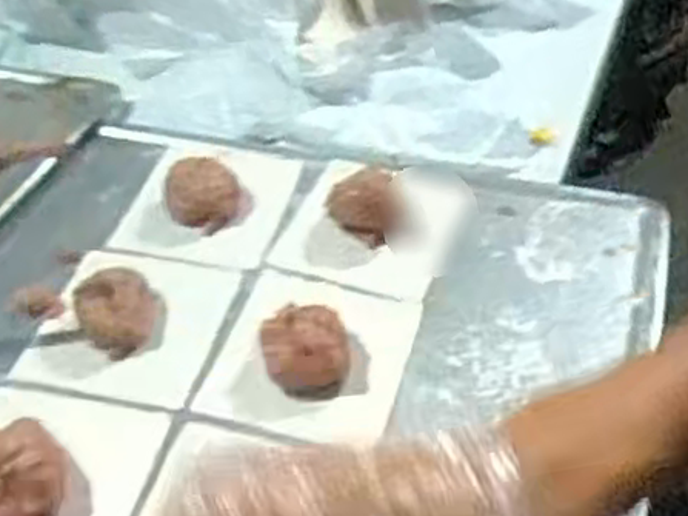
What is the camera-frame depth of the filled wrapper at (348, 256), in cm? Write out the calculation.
Opposite edges: (267, 263), (475, 199)
True size across the line of sight ≈ 10.1 cm
Apparent size = sqrt((475 - 267)^2 + (263 - 199)^2) = 218 px
Focal length ≈ 1080 px
Depth = focal length * true size / apparent size = 1080 * 10.1 / 218 = 50.0 cm
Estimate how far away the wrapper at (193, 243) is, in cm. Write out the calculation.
Opposite edges: (107, 246), (303, 162)
True size across the line of sight ≈ 10.3 cm
Apparent size = sqrt((303 - 107)^2 + (246 - 162)^2) = 213 px
Depth = focal length * true size / apparent size = 1080 * 10.3 / 213 = 52.2 cm
